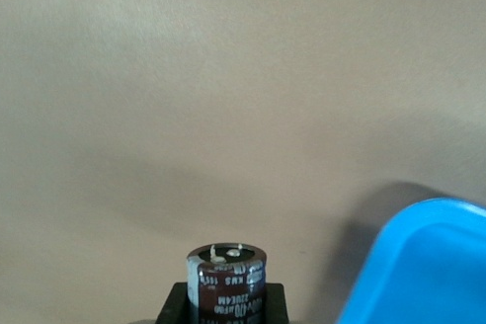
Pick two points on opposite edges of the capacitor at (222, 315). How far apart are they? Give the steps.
Real size ≈ 2.7 cm
Edge pixels: (191, 315), (264, 315)
Size in pixels = 264 - 191 = 73 px
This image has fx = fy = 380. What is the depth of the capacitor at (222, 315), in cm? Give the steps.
Depth = focal length × real size / size in pixels = 380 × 2.7 / 73 = 14.1 cm
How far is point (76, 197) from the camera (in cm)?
28.3
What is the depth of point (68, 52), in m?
0.26
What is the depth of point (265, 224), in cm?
26.4
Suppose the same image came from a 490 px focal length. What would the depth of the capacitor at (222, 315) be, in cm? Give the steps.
Depth = focal length × real size / size in pixels = 490 × 2.7 / 73 = 18.1 cm
